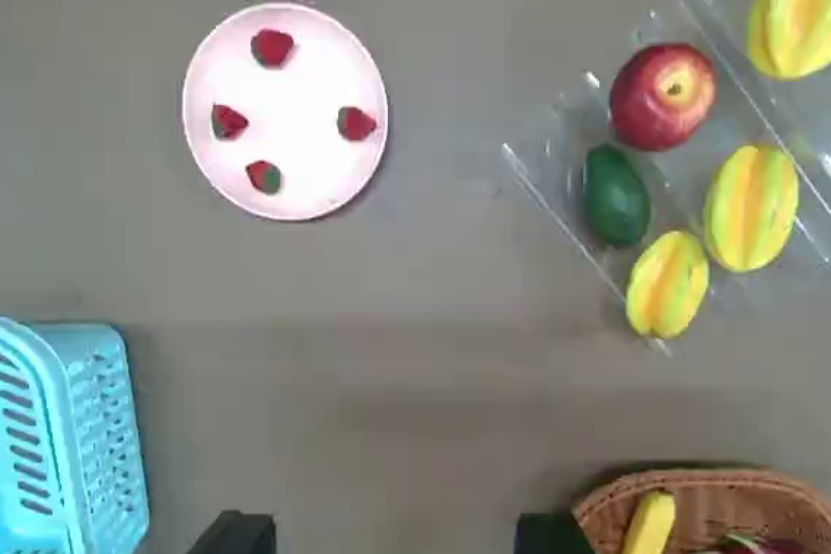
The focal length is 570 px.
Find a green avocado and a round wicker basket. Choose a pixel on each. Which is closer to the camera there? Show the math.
Green avocado: pixel (615, 194), depth ~ 51.0 cm
Round wicker basket: pixel (811, 513), depth ~ 62.6 cm
Compare the depths: 51.0 < 62.6
Closer to the camera: green avocado
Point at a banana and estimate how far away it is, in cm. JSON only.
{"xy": [643, 543], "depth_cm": 62.2}
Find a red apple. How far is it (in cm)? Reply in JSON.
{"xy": [662, 94], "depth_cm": 41.8}
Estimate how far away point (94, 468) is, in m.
0.518
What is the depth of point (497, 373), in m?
0.631
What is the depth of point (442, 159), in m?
0.577
